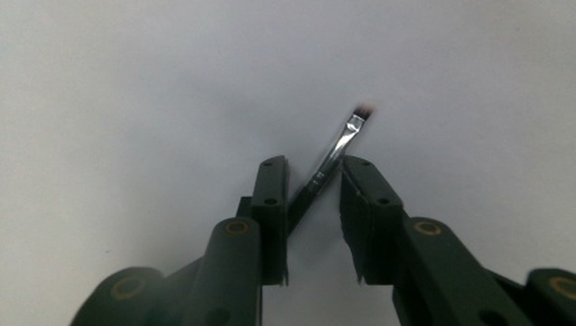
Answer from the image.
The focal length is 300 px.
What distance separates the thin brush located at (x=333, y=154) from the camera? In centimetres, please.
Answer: 10.8 cm
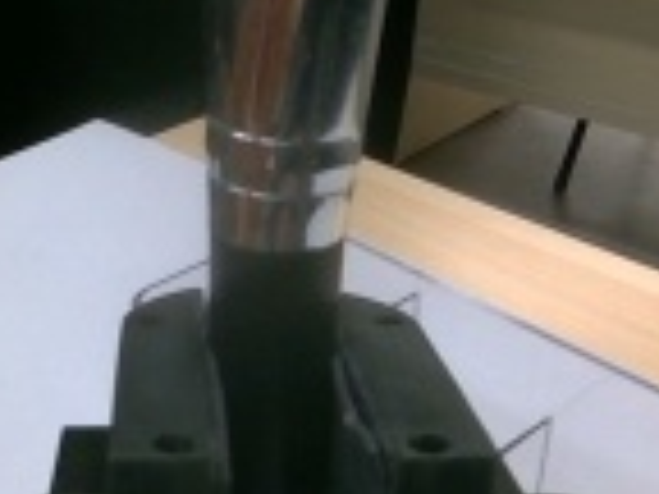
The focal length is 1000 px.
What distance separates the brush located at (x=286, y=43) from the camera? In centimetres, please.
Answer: 7.2 cm
